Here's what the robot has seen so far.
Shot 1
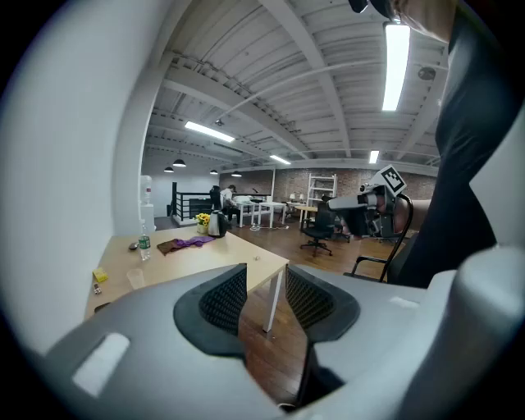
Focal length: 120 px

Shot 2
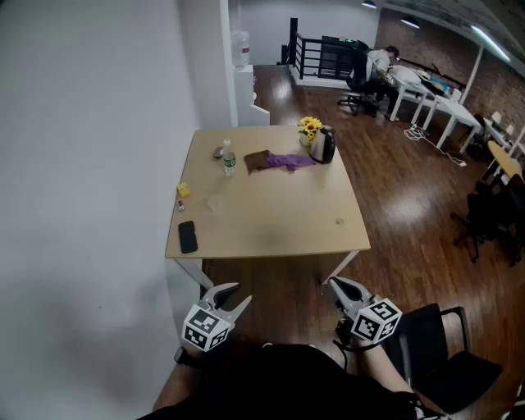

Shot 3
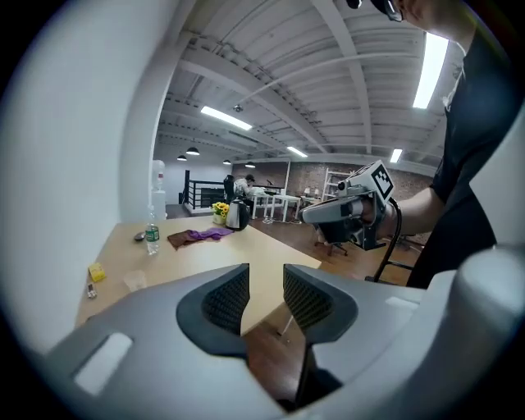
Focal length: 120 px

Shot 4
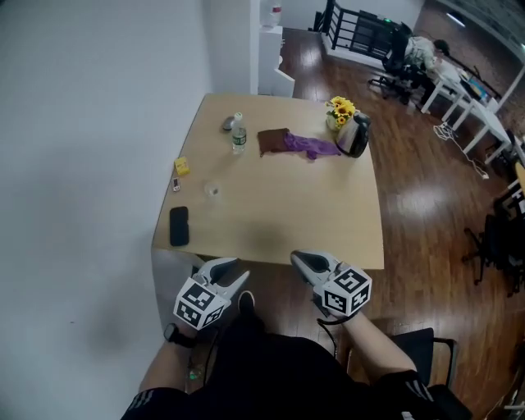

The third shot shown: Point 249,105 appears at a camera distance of 247 centimeters.
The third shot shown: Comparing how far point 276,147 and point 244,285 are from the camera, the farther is point 276,147.
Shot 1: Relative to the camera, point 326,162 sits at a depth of 442 centimeters.
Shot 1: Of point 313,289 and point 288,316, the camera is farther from point 288,316.
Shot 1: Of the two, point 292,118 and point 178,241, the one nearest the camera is point 178,241.
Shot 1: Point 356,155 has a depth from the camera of 373 centimeters.
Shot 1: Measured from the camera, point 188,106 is 203 centimeters away.
